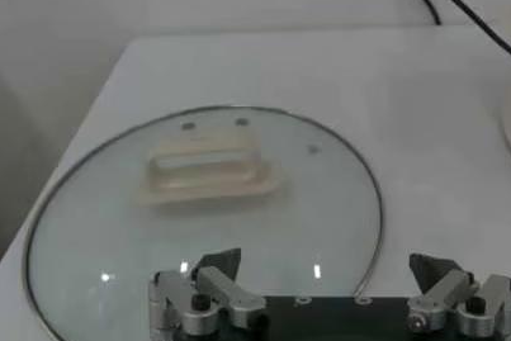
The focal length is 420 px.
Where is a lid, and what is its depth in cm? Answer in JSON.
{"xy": [218, 179], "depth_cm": 32.5}
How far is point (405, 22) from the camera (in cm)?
61.7
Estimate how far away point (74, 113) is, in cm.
67.2
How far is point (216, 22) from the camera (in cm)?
59.6
